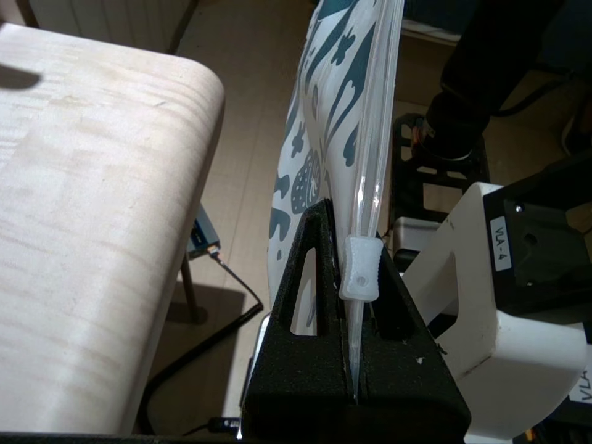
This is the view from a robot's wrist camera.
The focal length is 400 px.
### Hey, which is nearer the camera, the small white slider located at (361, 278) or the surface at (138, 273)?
The small white slider located at (361, 278).

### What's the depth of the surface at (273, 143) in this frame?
137.5 cm.

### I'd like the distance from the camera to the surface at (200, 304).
102.1 cm.

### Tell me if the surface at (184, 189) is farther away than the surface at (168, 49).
No.

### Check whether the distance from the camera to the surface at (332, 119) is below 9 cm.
No.

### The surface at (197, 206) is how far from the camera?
36.0 cm.

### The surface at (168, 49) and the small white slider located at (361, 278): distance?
161.9 cm.

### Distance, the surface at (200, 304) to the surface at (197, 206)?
71.5 cm.

